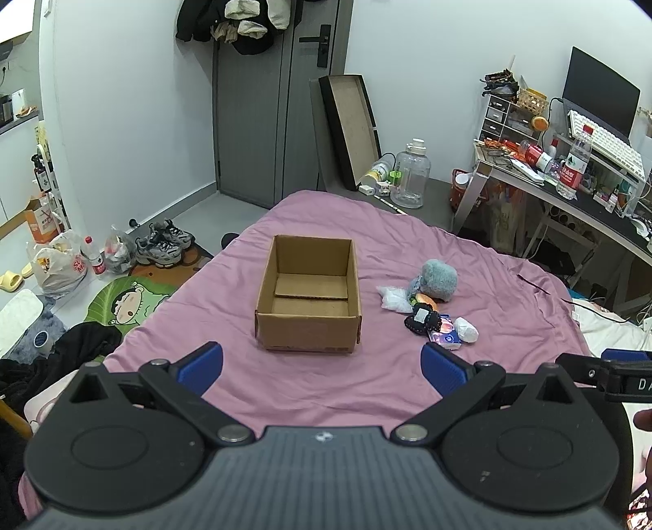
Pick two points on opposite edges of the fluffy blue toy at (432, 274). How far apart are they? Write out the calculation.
Physical size ≈ 7.6 cm
Endpoints: (431, 297), (434, 259)
Size in pixels = sqrt((434 - 431)^2 + (297 - 259)^2) = 38 px
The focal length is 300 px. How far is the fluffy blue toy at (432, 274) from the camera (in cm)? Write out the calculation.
Distance = focal length * physical size / size in pixels = 300 * 7.6 / 38 = 60.0 cm
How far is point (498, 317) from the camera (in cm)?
55.8
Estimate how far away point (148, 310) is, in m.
1.056
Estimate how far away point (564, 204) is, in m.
0.613
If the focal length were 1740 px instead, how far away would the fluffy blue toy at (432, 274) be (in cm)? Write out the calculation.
Distance = focal length * physical size / size in pixels = 1740 * 7.6 / 38 = 348.0 cm
